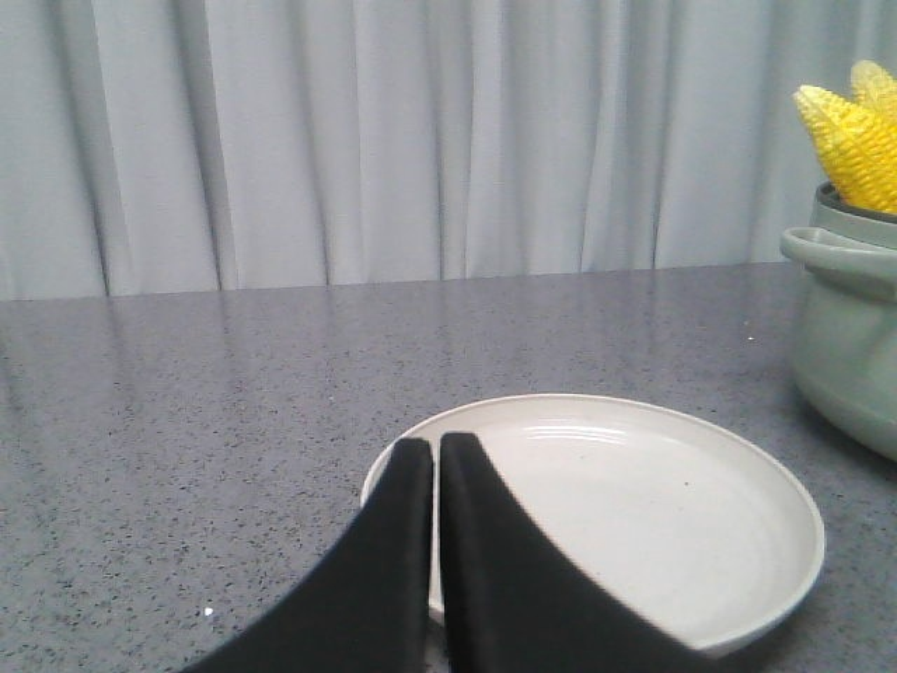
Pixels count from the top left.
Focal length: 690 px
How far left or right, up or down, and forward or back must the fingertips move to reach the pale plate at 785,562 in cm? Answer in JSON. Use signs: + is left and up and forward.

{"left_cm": -14.3, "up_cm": -12.4, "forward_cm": 11.8}

